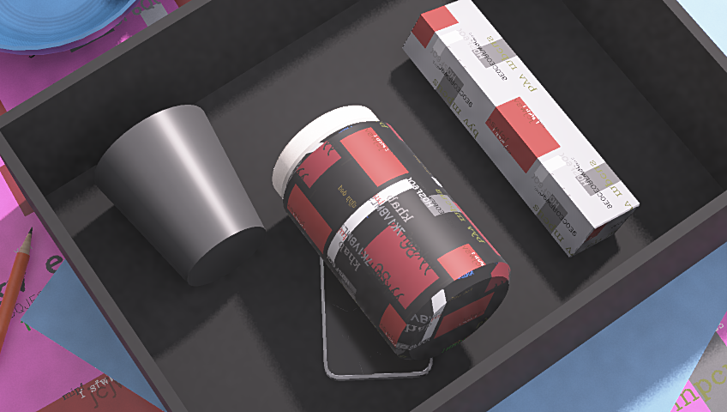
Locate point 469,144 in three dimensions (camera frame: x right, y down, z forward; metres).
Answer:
(0.073, -0.042, 1.012)

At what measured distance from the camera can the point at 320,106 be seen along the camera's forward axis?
1023 millimetres

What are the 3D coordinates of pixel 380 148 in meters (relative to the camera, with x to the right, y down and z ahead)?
(0.010, -0.036, 0.910)

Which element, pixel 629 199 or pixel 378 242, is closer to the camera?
pixel 378 242

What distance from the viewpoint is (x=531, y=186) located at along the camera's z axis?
3.170ft

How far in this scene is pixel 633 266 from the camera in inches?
33.68

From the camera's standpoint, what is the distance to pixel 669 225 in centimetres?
98.9

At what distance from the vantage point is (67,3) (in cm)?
105.3

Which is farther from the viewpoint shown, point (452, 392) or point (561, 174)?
point (561, 174)

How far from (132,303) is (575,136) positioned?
31.5 cm

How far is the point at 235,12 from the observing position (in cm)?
95.3

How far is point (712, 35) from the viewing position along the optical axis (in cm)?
104.5

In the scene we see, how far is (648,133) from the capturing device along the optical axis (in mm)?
1014

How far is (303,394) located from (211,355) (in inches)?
2.59

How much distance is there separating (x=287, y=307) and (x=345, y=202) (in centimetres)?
11.1

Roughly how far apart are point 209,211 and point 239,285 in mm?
80

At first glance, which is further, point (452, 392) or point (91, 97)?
point (91, 97)
